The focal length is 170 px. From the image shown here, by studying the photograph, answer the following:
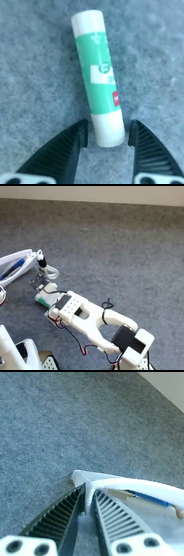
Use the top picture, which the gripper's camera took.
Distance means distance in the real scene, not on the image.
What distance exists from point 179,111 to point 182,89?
0.015 metres

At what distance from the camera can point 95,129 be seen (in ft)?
0.372

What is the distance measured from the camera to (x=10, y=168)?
5.35 inches

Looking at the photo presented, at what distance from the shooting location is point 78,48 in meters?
0.109

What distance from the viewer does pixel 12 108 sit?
5.11 inches

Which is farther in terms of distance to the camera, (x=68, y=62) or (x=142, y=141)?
(x=68, y=62)

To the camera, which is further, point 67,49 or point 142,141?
point 67,49

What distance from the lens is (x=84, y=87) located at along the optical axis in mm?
123

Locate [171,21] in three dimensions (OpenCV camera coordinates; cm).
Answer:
(5.2, -4.6, 11.1)

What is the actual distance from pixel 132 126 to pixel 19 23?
103mm

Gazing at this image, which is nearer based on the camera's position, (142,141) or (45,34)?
(142,141)

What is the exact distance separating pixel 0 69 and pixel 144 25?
4.10 inches

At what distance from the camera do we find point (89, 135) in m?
0.128

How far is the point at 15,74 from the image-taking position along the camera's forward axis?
0.414ft

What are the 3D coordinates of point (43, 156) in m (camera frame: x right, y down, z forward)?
(-0.025, 0.033, 0.091)

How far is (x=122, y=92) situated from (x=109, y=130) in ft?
0.094

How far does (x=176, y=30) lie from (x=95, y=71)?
0.061 metres

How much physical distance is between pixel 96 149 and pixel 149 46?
82mm

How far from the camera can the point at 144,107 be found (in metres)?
0.120

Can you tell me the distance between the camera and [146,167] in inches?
3.23

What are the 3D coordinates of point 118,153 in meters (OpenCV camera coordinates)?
(0.020, 0.046, 0.127)
